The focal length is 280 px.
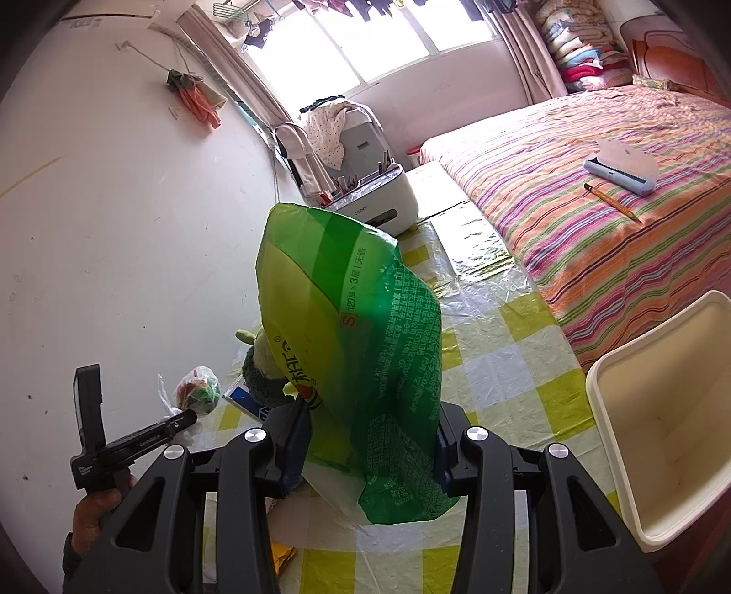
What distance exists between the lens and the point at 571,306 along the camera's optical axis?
10.51 inches

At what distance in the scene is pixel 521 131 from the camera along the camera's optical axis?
71.1 centimetres

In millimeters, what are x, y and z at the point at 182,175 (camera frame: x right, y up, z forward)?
(-685, 510, 801)

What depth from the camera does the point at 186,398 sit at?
0.278 metres

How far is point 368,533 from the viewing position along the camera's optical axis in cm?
18.0

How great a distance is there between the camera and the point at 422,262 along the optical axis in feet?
1.481

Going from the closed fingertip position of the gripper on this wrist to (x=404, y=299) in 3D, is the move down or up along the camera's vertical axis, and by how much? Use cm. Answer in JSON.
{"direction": "up", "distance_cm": 4.0}

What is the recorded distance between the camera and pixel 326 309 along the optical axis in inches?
3.26

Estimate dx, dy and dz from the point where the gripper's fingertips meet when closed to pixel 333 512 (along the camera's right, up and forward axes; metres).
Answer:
(-0.030, -0.149, 0.080)

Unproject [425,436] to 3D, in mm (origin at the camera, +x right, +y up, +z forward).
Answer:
(19, -40, 83)

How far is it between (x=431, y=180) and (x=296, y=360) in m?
0.804

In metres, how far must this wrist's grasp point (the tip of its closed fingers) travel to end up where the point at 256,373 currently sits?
0.196

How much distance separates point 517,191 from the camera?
448 mm

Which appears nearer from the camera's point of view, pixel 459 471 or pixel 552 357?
pixel 459 471

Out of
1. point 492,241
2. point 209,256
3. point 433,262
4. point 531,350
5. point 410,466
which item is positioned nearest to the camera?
point 410,466

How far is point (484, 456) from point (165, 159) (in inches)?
46.38

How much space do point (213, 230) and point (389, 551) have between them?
3.438ft

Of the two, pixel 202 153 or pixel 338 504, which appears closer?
pixel 338 504

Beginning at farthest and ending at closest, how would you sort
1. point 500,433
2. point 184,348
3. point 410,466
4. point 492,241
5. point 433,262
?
point 184,348
point 433,262
point 492,241
point 500,433
point 410,466

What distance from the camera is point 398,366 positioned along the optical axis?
0.274 ft

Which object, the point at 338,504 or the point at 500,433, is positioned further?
the point at 500,433

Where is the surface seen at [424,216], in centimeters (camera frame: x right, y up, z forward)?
(12.8, 20.5, 57.8)

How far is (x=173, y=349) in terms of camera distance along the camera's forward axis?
61.9 centimetres

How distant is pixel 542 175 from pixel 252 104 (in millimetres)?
1714

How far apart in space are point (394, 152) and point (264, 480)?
2809mm

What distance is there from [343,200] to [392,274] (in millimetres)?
517

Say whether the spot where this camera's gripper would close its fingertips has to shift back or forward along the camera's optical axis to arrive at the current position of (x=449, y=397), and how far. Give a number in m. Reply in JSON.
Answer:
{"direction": "forward", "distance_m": 0.116}
